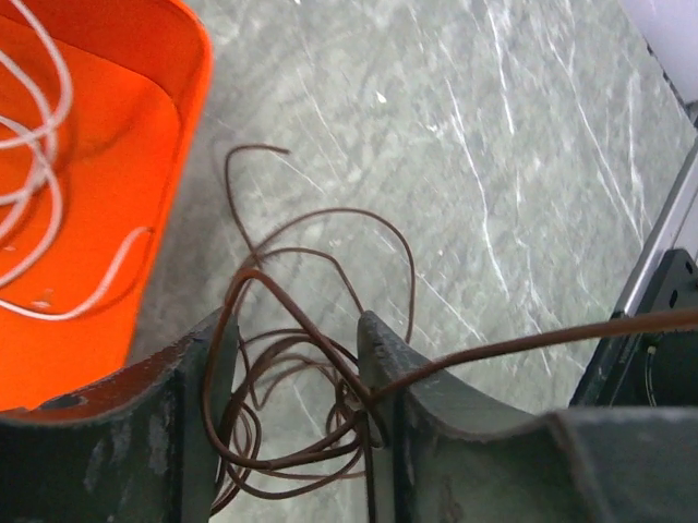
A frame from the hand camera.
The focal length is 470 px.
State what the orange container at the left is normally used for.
It is normally used for holding or carrying small items.

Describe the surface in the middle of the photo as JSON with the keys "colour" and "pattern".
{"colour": "grey", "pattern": "marbled with white veins"}

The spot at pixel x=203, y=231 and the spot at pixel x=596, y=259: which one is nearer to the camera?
Going with the spot at pixel x=203, y=231.

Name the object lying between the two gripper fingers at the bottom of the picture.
It is a tangled brown cord or cable.

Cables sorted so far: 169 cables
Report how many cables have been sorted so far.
So far, 169 cables have been sorted.

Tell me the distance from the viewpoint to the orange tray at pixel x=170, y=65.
Estimated at 0.172 m.

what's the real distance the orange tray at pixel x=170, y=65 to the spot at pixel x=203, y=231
It's about 0.065 m.

